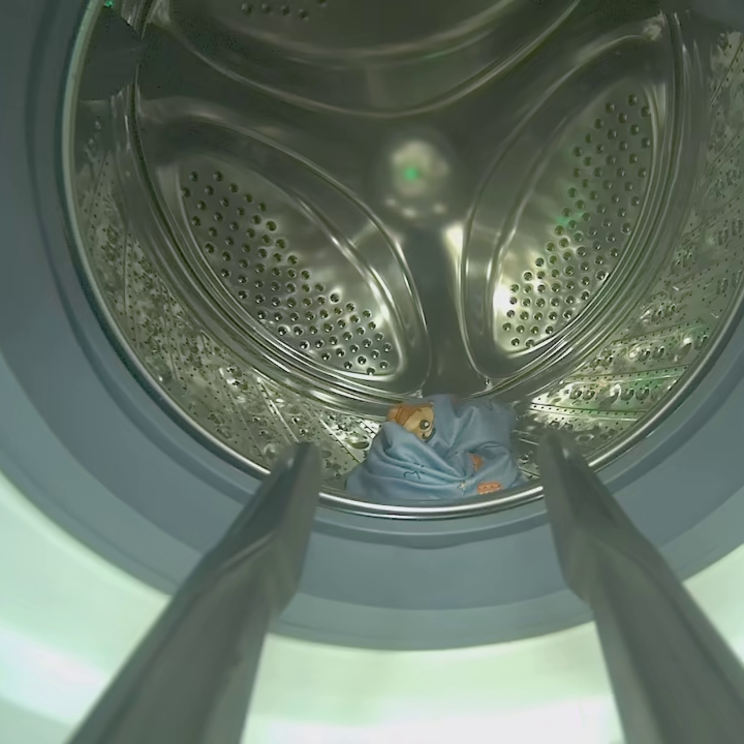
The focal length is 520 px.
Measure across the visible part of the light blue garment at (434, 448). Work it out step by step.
Physical size ≈ 10.5 cm
Endpoints: (365, 459), (509, 437)
Size in pixels = sqrt((509 - 365)^2 + (459 - 437)^2) = 146 px
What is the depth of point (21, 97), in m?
0.136
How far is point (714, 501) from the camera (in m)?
0.212
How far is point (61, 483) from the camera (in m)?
0.165
